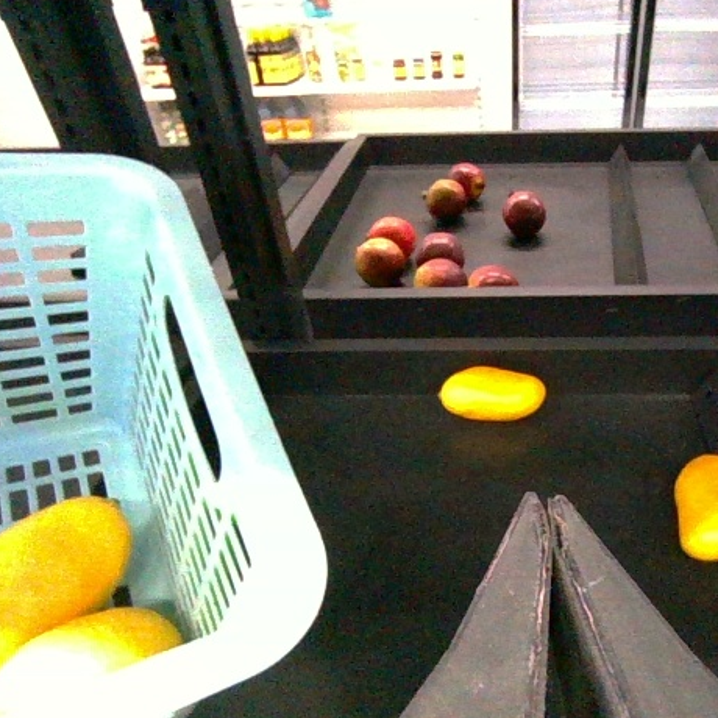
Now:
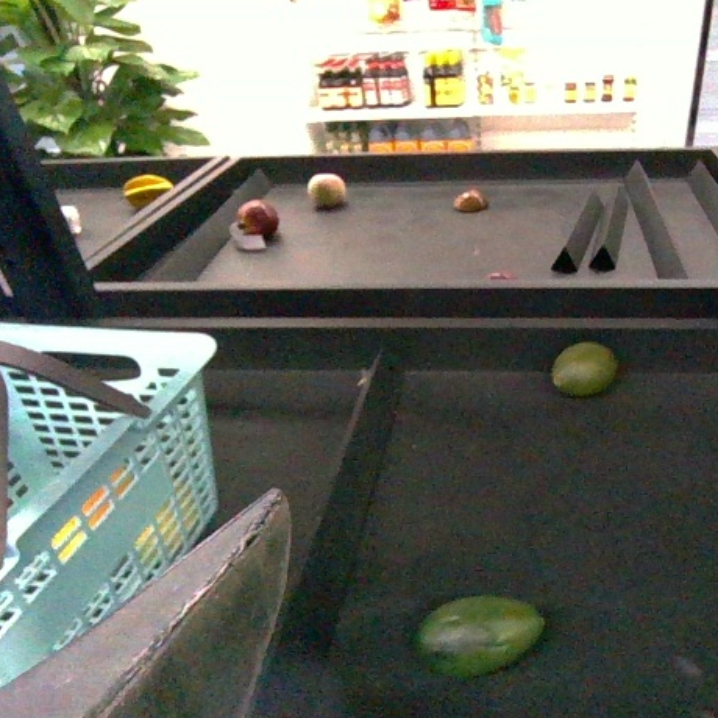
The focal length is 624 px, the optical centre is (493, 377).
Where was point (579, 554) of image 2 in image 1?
hidden
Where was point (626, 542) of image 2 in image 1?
hidden
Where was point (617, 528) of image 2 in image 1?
hidden
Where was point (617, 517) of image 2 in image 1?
hidden
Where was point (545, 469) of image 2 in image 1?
hidden
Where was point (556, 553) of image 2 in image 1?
hidden
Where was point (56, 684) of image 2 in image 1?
on the gripper
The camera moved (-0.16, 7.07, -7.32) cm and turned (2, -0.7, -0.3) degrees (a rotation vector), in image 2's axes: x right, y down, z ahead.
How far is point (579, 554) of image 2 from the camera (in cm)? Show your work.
In image 1: hidden, so can't triangulate
Estimated depth: about 59.3 cm
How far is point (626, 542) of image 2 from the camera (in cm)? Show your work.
In image 1: hidden, so can't triangulate
Estimated depth: about 60.4 cm
